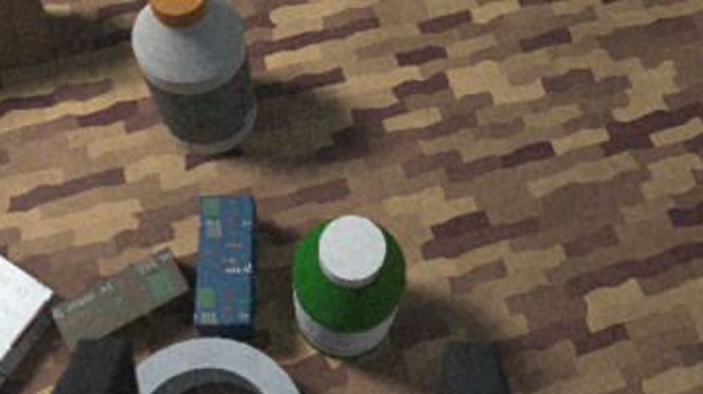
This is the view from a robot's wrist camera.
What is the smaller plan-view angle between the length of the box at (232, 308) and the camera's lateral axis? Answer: 88 degrees
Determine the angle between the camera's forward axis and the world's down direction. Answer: 21 degrees
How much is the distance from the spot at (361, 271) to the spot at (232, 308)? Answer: 4.1 inches
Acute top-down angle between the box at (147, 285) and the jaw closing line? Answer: 31 degrees
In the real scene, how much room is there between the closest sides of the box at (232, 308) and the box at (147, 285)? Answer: 0.2 inches
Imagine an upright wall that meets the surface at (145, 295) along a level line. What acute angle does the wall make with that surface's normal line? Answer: 0 degrees
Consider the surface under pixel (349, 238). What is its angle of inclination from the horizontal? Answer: 0 degrees
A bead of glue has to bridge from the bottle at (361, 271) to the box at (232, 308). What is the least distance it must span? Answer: 0.9 inches
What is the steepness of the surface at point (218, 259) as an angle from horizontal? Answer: 0 degrees
